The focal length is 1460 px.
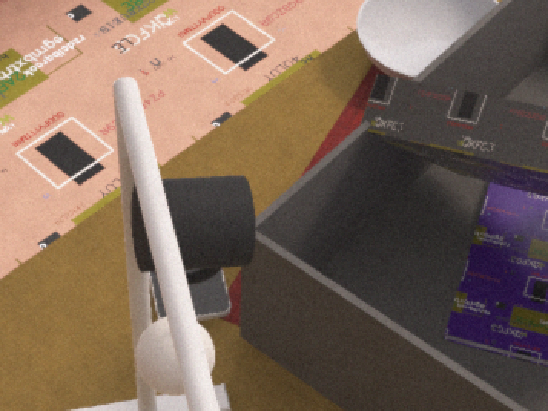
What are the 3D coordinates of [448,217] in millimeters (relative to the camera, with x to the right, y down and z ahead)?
(187, 13, 1596)

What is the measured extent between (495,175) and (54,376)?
1.583 feet

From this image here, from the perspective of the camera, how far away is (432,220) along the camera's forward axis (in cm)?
159.2

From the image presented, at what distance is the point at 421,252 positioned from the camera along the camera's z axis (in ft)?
5.127

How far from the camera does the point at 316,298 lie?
4.404 ft

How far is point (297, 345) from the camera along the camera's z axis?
1.419 meters

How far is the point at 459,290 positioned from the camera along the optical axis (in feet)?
4.979

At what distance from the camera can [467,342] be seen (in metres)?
1.484

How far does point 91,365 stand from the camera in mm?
1458

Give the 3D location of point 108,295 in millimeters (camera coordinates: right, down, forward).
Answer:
(-172, 93, 1517)

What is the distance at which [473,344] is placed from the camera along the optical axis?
1483 mm

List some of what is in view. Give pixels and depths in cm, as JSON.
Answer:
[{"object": "mug", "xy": [203, 224], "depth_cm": 107.3}, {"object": "bowl", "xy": [418, 20], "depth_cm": 178.6}, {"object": "book", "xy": [542, 284], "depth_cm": 152.6}]
